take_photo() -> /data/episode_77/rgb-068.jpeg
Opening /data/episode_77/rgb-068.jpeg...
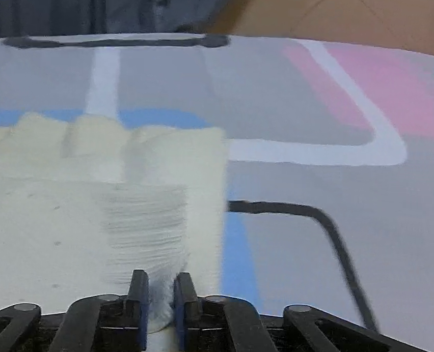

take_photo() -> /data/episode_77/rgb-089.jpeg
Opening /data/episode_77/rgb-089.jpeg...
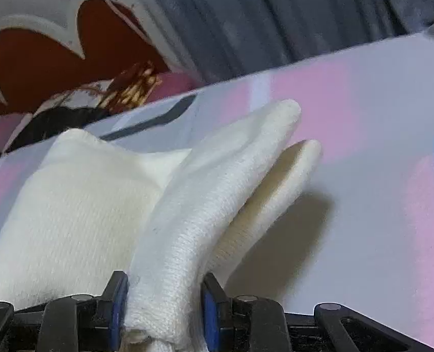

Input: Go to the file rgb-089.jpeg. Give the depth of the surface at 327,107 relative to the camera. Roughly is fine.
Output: 35 cm
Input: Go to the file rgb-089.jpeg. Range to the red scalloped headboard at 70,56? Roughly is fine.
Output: 148 cm
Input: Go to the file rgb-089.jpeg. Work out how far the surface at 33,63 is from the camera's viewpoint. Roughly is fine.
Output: 155 cm
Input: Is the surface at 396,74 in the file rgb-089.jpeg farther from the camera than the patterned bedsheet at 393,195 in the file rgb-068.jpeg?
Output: yes
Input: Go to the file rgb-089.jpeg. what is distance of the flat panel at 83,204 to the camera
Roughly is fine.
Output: 18 cm
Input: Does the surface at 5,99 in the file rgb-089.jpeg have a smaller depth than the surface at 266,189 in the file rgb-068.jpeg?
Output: no
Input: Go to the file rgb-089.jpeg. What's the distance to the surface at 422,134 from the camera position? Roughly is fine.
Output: 26 cm
